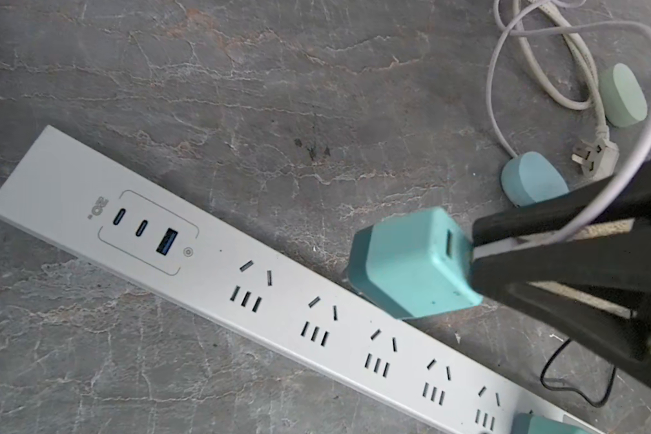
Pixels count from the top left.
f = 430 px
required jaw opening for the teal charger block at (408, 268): 5.2 cm
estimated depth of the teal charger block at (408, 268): 16.7 cm
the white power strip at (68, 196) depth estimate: 19.9 cm
